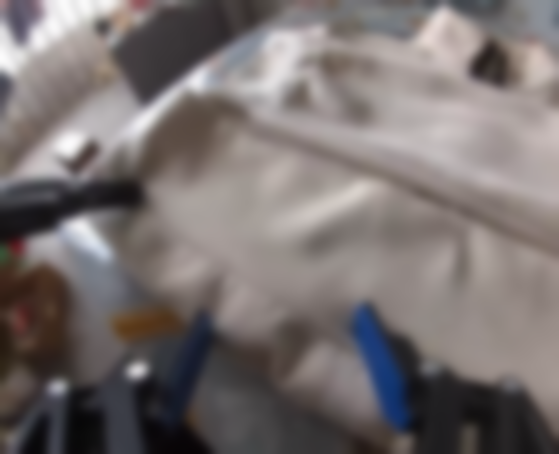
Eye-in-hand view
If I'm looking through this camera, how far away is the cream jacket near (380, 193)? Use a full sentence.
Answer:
Relative to the camera, the cream jacket near (380, 193) sits at a depth of 15 cm.
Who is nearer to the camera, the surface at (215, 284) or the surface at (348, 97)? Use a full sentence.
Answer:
Of the surface at (215, 284) and the surface at (348, 97), the camera is closer to the surface at (215, 284).
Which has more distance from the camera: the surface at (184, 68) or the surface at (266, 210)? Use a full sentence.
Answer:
Of the pair the surface at (266, 210) and the surface at (184, 68), the one farther out is the surface at (184, 68).
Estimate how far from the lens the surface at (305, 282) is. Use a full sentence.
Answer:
The surface at (305, 282) has a depth from the camera of 14 cm.
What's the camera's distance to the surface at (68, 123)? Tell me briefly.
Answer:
The scene depth at the surface at (68, 123) is 160 cm.
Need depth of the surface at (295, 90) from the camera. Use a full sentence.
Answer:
The distance between the lens and the surface at (295, 90) is 22 cm.
